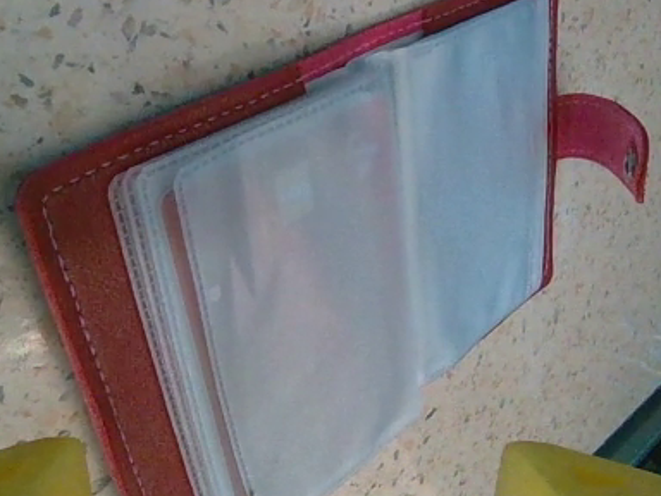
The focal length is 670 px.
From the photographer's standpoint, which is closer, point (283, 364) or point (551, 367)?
point (283, 364)

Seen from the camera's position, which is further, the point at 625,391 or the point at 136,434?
the point at 625,391

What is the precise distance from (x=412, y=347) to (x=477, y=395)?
72mm

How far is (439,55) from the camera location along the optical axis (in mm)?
150

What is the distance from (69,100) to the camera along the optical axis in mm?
100

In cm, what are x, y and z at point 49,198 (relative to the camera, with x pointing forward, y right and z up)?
(9.5, -4.1, 0.7)

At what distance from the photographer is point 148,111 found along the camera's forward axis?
0.365 ft

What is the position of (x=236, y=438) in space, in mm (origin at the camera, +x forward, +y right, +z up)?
(135, -19, -38)

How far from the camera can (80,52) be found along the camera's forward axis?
99 millimetres

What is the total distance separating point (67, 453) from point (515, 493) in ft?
0.190

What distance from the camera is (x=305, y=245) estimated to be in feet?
0.433

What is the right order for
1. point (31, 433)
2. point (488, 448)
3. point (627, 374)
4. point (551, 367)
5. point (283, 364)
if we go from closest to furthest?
point (31, 433)
point (283, 364)
point (488, 448)
point (551, 367)
point (627, 374)

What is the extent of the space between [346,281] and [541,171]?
0.088 m

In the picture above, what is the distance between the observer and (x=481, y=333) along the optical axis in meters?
0.204

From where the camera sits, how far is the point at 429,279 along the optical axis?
0.173m

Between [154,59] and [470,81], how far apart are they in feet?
0.268

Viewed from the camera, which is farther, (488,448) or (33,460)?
(488,448)

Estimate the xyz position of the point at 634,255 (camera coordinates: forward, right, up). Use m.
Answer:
(0.312, 0.137, -0.003)

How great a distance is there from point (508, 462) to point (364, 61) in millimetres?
84

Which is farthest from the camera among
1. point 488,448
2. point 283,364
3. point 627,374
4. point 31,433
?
point 627,374

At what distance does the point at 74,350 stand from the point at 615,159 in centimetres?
15.9

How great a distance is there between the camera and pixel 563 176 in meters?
0.235

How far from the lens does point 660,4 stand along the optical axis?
0.831 ft
